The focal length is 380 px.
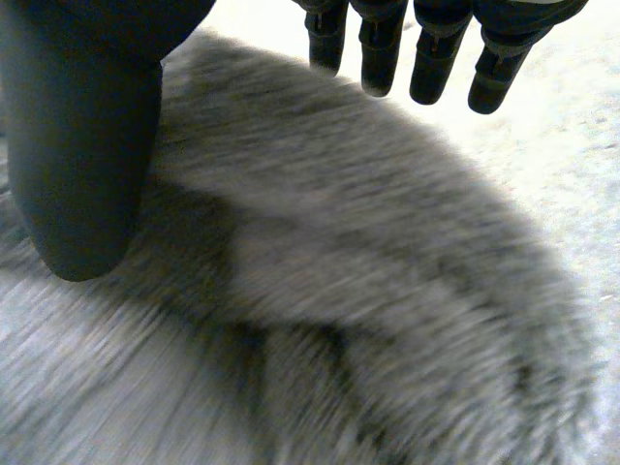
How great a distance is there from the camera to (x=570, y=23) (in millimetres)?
451

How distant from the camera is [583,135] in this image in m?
0.493

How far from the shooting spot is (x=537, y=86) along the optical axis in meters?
0.473

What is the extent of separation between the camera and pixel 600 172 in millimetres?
509

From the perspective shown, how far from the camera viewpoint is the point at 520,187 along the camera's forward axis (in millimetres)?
514

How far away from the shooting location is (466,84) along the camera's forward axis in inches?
18.53

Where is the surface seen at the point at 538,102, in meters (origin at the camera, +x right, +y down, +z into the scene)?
(0.293, -0.161, 0.479)

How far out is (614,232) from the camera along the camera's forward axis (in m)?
0.536

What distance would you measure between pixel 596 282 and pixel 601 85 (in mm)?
280

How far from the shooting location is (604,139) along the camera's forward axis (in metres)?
0.495

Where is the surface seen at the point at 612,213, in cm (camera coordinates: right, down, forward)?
(42.7, -2.2, 52.7)

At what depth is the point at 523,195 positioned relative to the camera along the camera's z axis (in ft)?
1.697

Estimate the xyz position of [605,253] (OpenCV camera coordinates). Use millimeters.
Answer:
(433, 35, 546)
